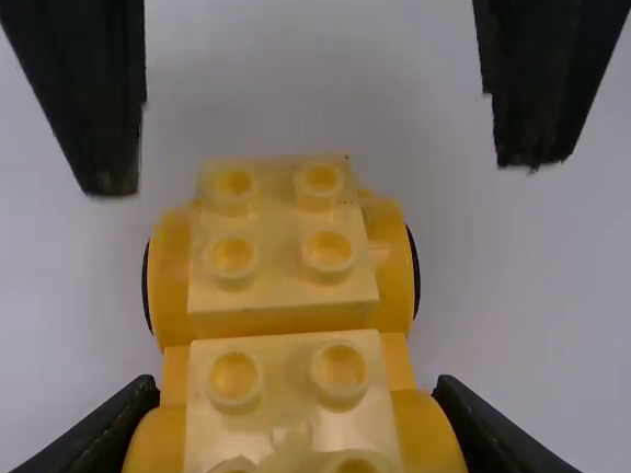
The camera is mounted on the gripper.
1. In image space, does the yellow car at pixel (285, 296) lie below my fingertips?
no
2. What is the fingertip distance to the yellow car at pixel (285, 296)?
0.031 meters
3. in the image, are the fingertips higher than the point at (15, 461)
yes
